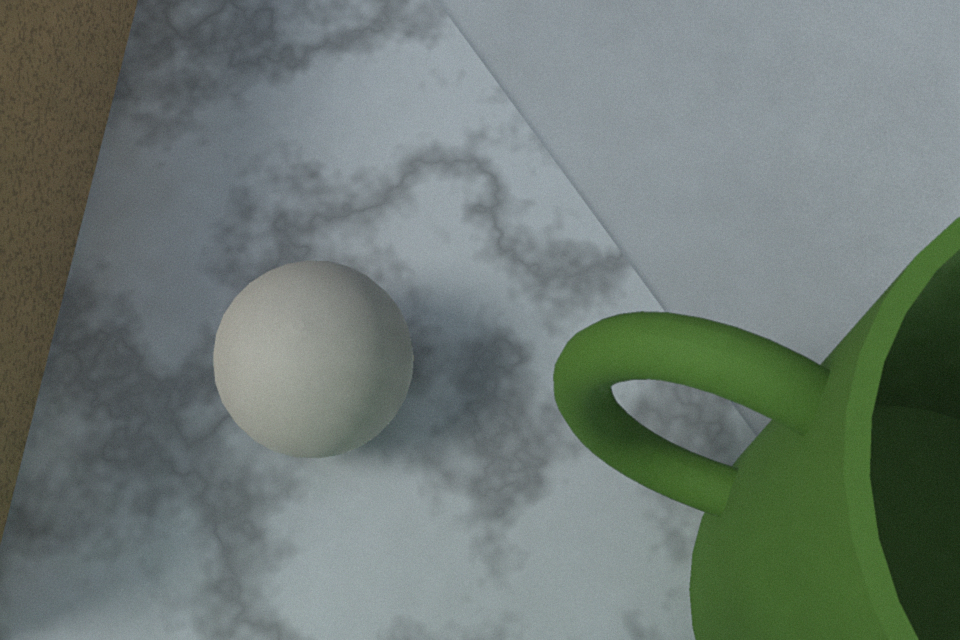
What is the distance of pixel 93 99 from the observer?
10.29 inches

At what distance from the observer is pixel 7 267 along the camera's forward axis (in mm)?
227

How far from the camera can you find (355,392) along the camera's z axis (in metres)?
0.212

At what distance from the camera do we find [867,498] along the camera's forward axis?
0.128 metres

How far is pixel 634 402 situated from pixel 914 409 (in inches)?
2.34

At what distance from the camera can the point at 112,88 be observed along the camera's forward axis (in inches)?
10.71

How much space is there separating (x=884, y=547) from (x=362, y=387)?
0.112 metres

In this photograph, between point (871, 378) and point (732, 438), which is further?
point (732, 438)

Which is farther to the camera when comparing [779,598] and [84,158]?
[84,158]

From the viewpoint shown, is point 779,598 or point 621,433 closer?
point 779,598

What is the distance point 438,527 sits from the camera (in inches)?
9.32

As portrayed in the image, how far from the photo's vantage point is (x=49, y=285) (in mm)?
247

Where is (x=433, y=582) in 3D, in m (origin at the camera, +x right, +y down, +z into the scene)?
(-0.010, 0.055, 0.233)

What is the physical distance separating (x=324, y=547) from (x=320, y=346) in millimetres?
50

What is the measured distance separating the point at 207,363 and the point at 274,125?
61 mm

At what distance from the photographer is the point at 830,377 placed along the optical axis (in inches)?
5.86

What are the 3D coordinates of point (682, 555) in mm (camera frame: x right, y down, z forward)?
(42, 49, 234)
